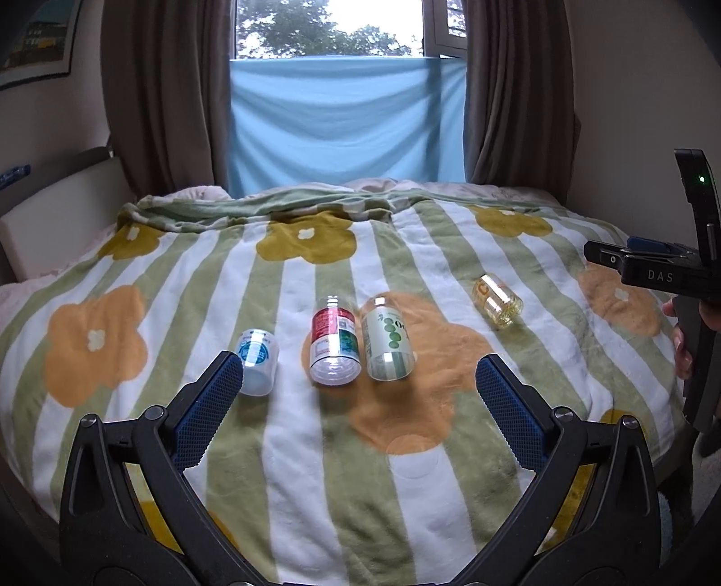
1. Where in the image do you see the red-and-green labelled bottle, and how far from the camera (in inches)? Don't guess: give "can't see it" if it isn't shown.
(335, 343), 13 inches
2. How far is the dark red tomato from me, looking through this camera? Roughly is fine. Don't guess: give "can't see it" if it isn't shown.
can't see it
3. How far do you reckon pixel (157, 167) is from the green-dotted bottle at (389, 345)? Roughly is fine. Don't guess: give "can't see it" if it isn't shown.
45 inches
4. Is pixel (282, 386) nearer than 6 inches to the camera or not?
nope
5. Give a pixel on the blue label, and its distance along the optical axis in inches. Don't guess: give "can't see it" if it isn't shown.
(257, 361), 12 inches
